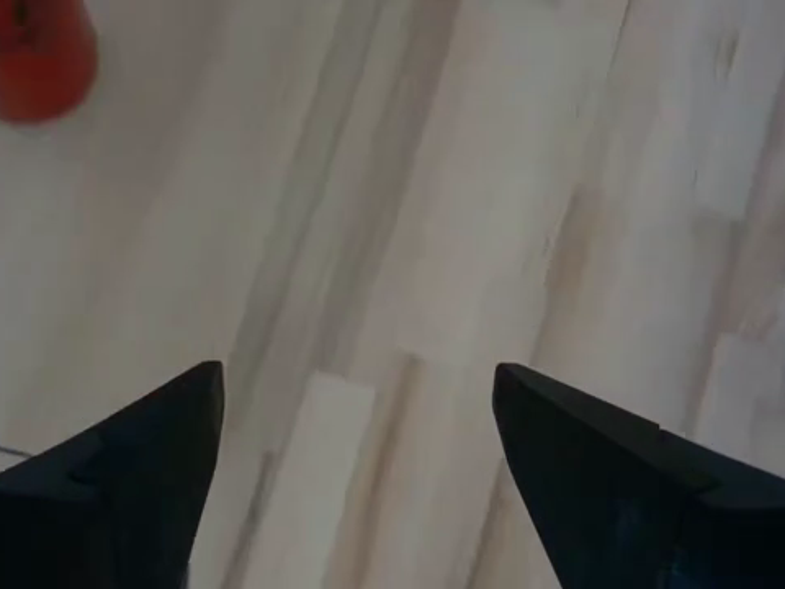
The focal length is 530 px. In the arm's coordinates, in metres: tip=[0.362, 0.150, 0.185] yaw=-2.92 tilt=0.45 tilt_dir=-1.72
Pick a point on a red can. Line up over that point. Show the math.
Red can: pixel (2, 48)
Going straight down, the gripper lands at: (283, 358)
Offset right in the image ≈ -0.101 m
Offset up in the image ≈ 0.105 m
Image right, in the arm's axes = (cos(yaw), sin(yaw)) = (cos(-2.92), sin(-2.92)) = (-0.976, -0.220)
Image up, in the arm's axes = (-sin(yaw), cos(yaw)) = (0.220, -0.976)
Move = offset right · image right + offset up · image up = -0.101 · (-0.976, -0.220) + 0.105 · (0.220, -0.976) = (0.122, -0.080) m
Target = tip + move = (0.362, 0.150) + (0.122, -0.080) = (0.484, 0.070) m
Distance to move = √(0.122² + (-0.080)²) = 0.146 m
Lined up to begin with (within 0.02 m)? 0.146 ≥ 0.02, so no
